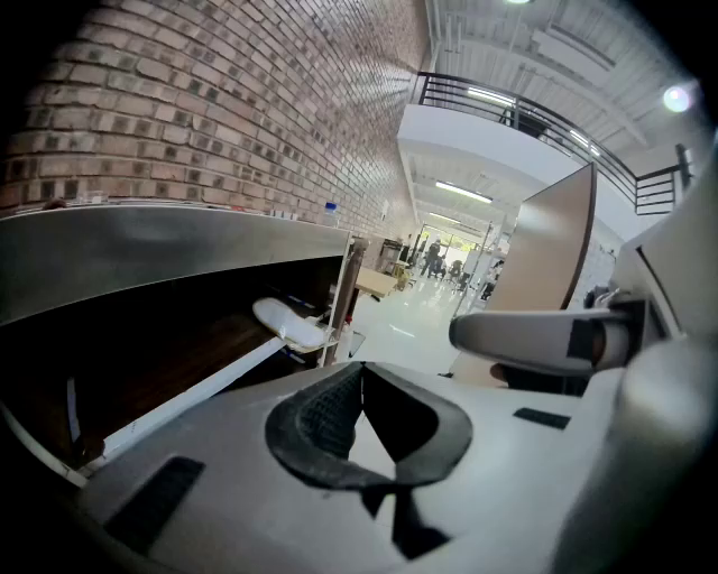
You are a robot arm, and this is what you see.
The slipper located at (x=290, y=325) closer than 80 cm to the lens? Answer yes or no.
Yes.
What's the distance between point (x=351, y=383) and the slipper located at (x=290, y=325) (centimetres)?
40.0
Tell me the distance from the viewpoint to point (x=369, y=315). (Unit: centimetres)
248.8
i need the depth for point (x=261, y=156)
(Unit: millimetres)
574
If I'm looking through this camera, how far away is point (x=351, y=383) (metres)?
0.091
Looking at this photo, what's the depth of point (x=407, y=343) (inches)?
82.3
